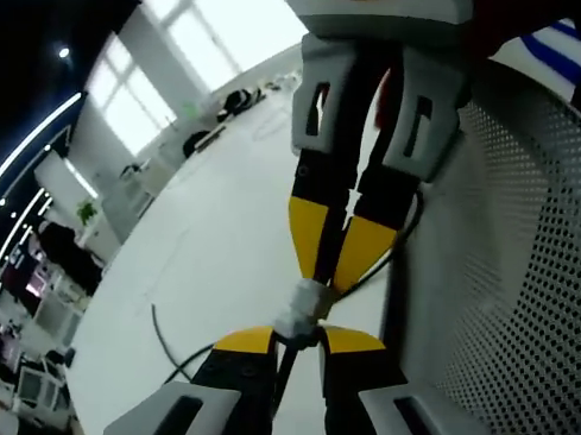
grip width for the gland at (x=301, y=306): 1.5 cm
